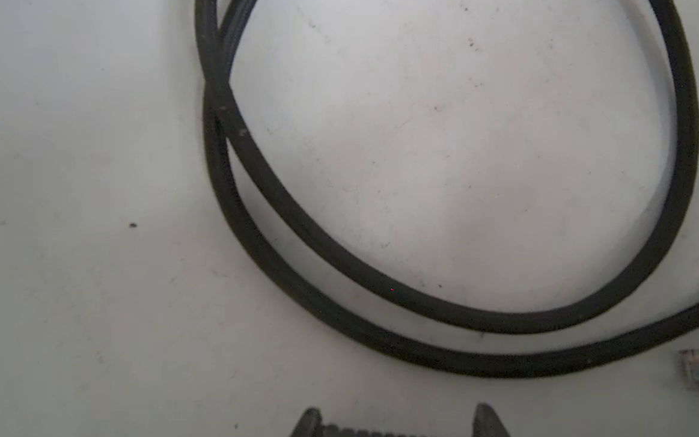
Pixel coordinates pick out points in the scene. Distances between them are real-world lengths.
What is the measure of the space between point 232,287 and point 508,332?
3.22 inches

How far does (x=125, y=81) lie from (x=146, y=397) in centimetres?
8.7

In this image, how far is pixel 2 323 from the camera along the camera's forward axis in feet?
0.40

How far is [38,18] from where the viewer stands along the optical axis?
134 millimetres

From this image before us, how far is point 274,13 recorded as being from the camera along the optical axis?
0.448 ft

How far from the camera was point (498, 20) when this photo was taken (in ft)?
0.46

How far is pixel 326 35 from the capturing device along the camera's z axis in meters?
0.14

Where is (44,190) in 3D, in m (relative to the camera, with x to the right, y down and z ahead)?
(-0.086, -0.008, 0.126)

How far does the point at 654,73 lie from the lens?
140mm

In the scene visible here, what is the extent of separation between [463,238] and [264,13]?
9.6 centimetres

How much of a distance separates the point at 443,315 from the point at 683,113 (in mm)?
114

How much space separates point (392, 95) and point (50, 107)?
0.10 meters

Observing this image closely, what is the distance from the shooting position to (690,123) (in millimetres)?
131

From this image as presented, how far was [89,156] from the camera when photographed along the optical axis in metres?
0.13

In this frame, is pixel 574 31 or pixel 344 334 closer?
pixel 344 334

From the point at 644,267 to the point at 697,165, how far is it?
1.68 inches

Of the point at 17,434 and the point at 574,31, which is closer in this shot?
the point at 17,434

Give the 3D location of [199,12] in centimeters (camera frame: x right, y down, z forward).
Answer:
(-4.2, -5.5, 11.8)

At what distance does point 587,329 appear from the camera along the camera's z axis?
125 millimetres

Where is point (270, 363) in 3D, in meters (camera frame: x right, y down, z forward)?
(-0.021, 0.038, 0.121)
